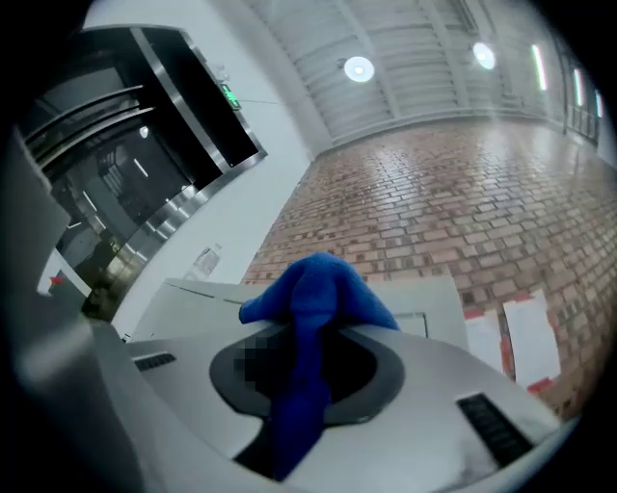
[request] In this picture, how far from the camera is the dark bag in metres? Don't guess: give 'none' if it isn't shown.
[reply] none
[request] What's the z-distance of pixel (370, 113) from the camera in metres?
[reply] 2.558 m
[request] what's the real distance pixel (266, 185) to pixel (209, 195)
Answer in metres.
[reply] 0.671 m
